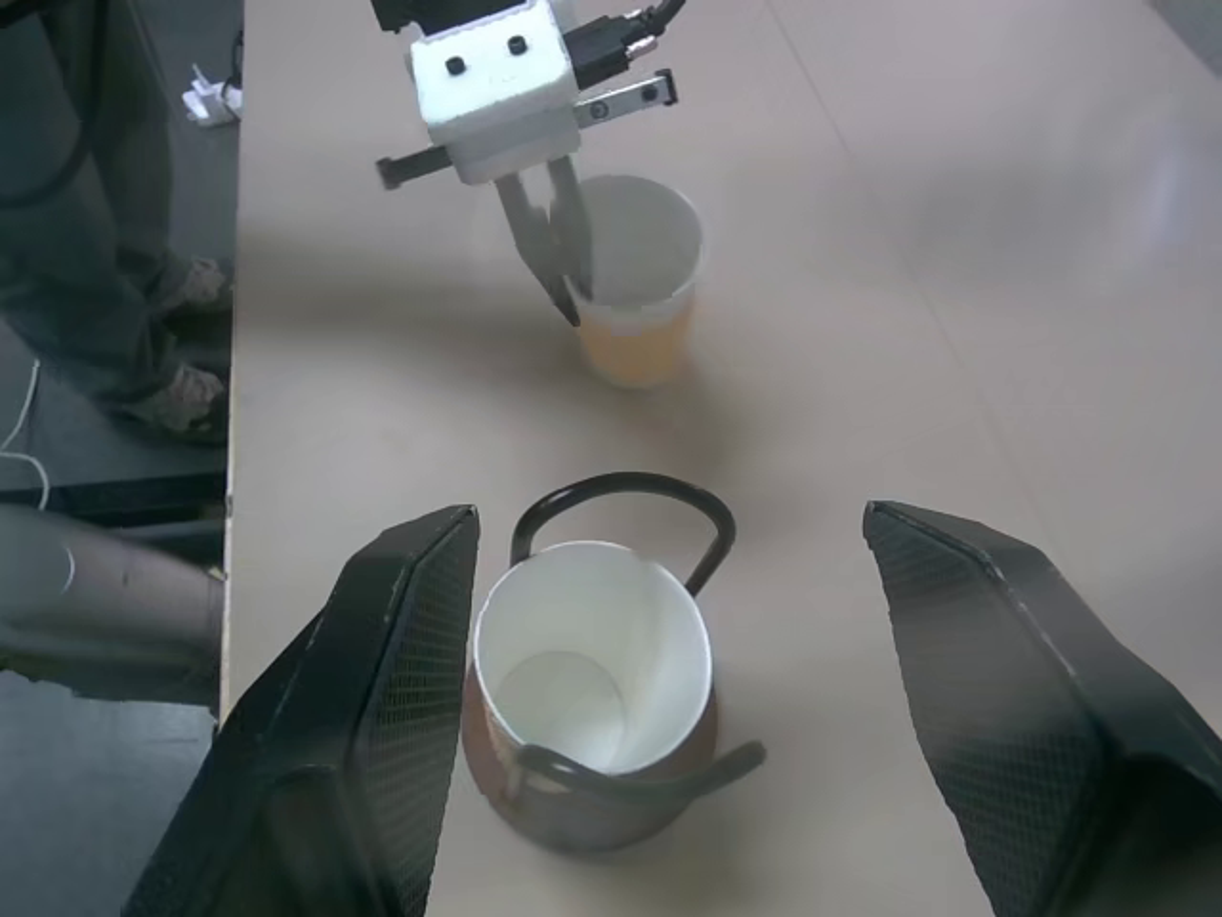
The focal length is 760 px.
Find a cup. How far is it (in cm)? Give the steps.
Location: (646, 237)
Edges: (627, 387), (645, 180)
Span in the image = sqrt((645 - 627)^2 + (387 - 180)^2) = 208 px
Physical span: about 9.9 cm
Depth = focal length * physical span / span in the image = 760 * 9.9 / 208 = 36.2 cm
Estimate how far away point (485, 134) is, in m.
0.206
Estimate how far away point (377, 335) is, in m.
0.392
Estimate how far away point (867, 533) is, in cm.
10.4
